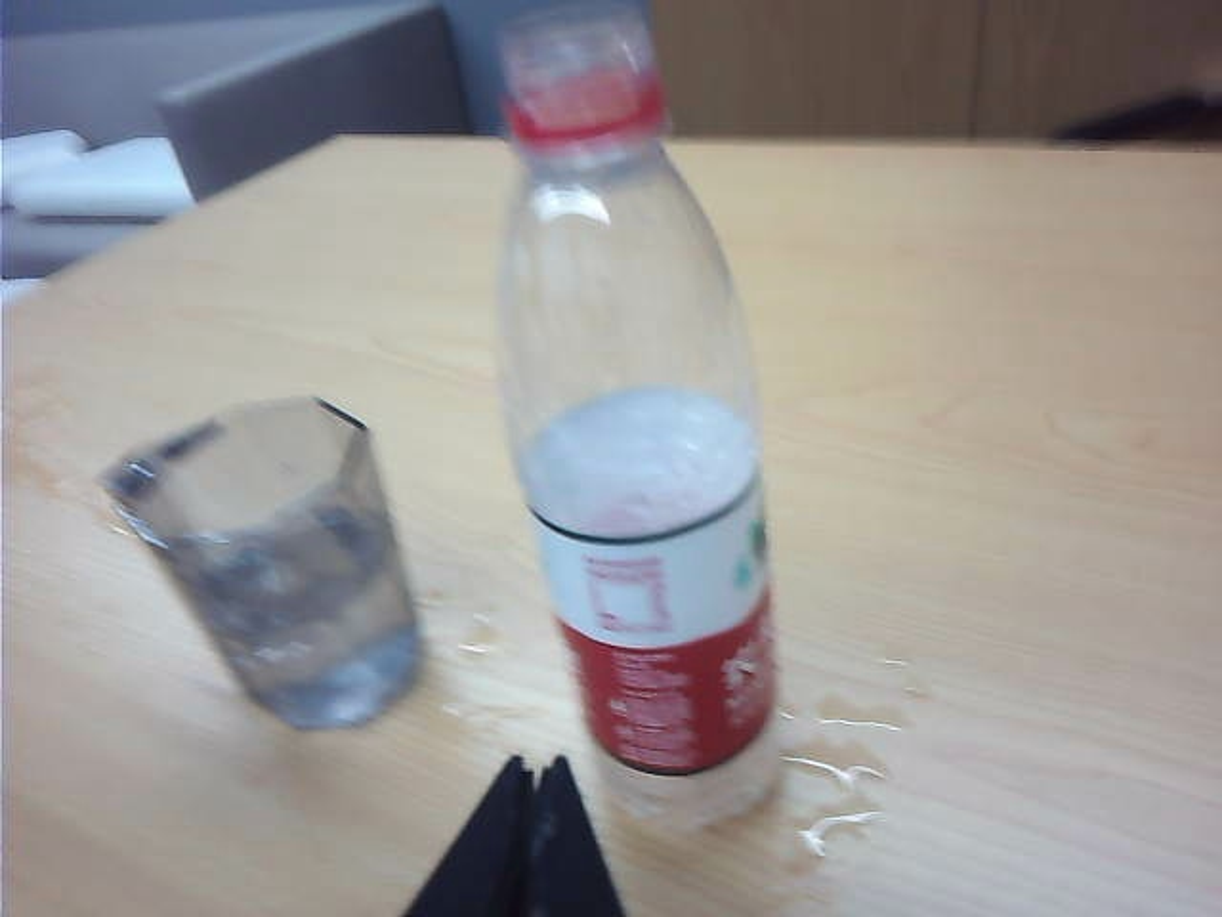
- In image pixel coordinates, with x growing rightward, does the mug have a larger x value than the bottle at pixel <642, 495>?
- no
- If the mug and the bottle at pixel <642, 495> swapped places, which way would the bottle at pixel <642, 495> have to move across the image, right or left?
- left
